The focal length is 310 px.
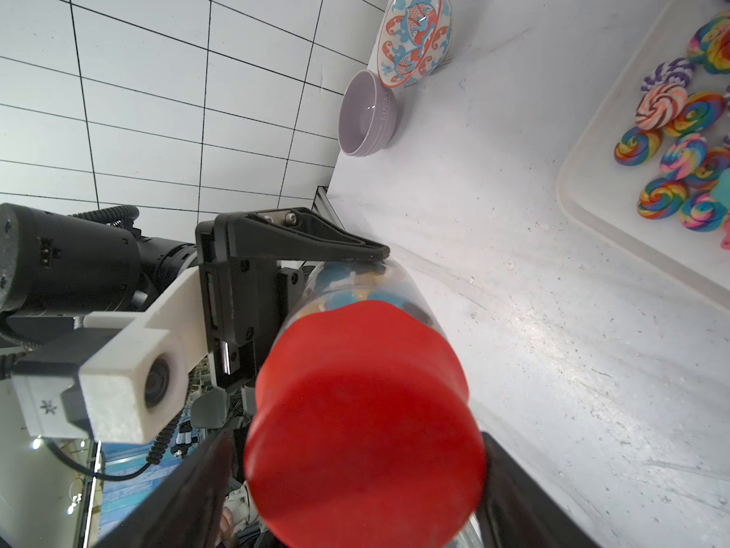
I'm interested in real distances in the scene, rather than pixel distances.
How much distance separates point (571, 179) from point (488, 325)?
0.507ft

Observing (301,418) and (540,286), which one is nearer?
(301,418)

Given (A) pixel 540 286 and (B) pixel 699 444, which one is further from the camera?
(A) pixel 540 286

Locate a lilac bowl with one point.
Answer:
(367, 114)

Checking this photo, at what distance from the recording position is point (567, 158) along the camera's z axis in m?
0.274

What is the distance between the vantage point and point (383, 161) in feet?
1.696

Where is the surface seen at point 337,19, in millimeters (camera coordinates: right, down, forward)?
(-50, -417, 536)

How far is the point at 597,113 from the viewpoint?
10.14 inches

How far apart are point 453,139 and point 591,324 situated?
0.808ft

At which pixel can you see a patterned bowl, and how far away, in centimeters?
[414,40], 43.2 centimeters

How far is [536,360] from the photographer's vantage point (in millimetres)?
306

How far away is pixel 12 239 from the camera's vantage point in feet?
0.477

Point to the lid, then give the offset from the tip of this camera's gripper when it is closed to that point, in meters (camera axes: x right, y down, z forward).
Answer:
(362, 428), offset (0.004, -0.016, -0.021)

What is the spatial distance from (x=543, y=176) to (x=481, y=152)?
8.0 cm

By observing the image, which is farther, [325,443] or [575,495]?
[575,495]

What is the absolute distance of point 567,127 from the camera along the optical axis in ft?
0.936

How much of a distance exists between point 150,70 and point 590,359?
0.669 meters

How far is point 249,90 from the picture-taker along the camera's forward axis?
1.771 ft

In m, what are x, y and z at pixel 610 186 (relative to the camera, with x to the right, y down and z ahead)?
(0.195, -0.065, 0.256)

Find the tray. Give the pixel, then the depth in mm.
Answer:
(586,199), 271 mm

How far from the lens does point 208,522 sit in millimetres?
81
